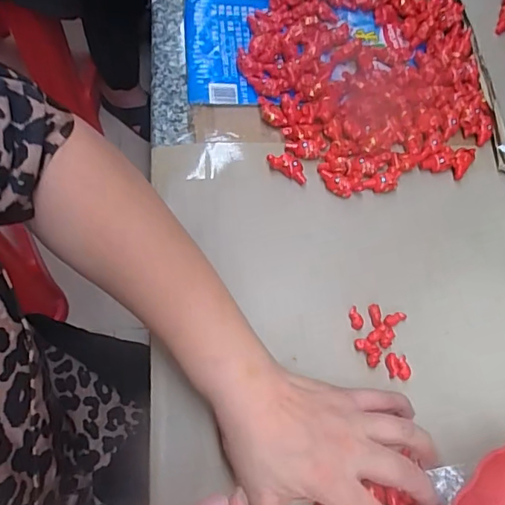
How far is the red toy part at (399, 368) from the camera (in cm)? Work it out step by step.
Endpoints: (392, 352), (392, 379)
Actual size ≈ 2.0 cm
Size in the image = 379 − 352 = 27 px
Focal length ≈ 490 px
Depth = focal length × actual size ÷ size in the image = 490 × 2.0 ÷ 27 = 36.3 cm
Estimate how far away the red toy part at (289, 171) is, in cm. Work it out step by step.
Endpoints: (266, 157), (306, 179)
Actual size ≈ 3.9 cm
Size in the image = √((306 − 266)² + (179 − 157)²) = 46 px
Depth = focal length × actual size ÷ size in the image = 490 × 3.9 ÷ 46 = 41.5 cm
